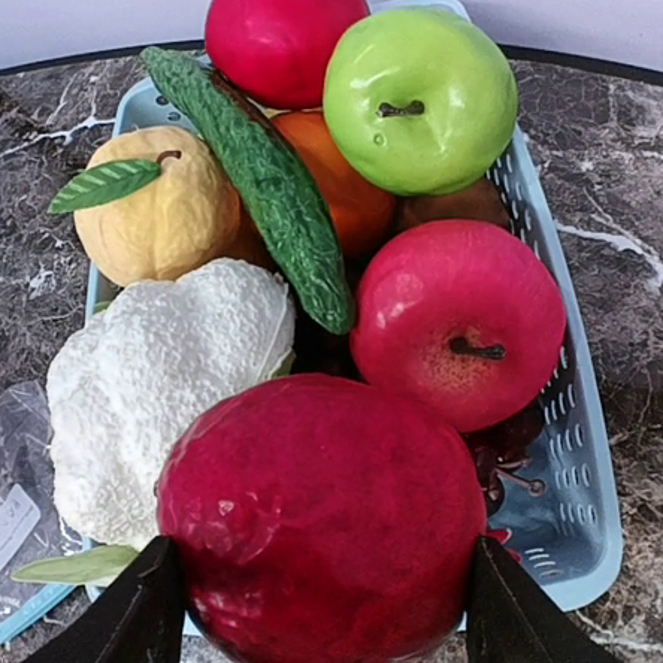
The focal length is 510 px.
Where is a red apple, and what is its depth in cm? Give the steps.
Pixel: (462, 315)
Endpoints: (368, 268), (553, 369)
Size in the image = √((553 − 368)² + (369 − 268)²) = 211 px
Physical size ≈ 6.9 cm
Distance from the camera = focal length × physical size ÷ size in the image = 510 × 6.9 ÷ 211 = 16.7 cm
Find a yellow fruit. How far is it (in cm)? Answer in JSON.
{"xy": [156, 233], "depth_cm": 19.6}
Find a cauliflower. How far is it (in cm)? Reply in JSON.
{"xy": [173, 348], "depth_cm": 14.6}
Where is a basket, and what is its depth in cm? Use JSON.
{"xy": [568, 532], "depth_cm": 18.6}
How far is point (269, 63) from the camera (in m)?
0.20
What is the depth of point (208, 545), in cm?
8.2
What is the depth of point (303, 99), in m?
0.22
